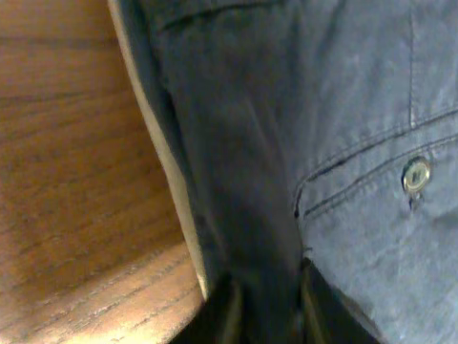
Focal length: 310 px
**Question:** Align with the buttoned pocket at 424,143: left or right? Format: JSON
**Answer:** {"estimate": "right"}

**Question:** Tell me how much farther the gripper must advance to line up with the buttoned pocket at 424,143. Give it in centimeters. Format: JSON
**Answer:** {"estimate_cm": 5.8}

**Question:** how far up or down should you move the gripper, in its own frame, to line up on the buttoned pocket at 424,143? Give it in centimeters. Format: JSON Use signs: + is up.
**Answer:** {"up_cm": 2.5}

